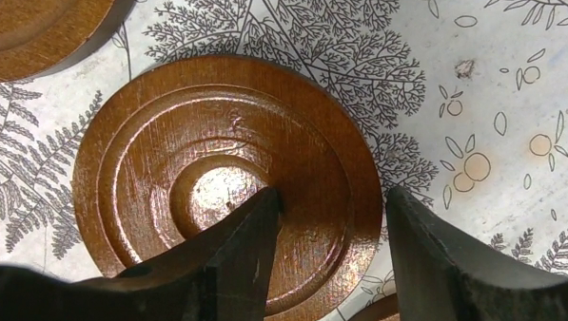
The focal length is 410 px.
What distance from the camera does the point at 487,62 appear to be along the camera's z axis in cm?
13.3

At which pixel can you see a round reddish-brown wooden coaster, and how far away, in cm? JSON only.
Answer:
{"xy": [164, 148], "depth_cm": 14.6}

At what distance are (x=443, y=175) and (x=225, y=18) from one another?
0.313ft

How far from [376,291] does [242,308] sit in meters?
0.085

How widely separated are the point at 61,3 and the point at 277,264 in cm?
11.2

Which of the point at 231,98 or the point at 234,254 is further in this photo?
the point at 231,98

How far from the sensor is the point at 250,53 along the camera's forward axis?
142mm

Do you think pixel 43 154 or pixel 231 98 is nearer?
pixel 231 98

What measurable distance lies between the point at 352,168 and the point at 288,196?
0.082ft

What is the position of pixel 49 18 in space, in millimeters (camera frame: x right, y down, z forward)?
(-72, -44, 135)

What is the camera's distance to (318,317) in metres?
0.159

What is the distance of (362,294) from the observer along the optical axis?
0.548ft

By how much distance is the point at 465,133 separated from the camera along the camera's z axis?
141 millimetres

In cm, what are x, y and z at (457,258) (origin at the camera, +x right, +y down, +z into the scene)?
(3.4, 1.9, 7.8)

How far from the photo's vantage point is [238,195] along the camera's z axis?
15.2 cm

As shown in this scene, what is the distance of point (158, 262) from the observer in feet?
0.279

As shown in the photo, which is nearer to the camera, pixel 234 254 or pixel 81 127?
pixel 234 254

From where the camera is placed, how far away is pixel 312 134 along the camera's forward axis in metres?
0.139
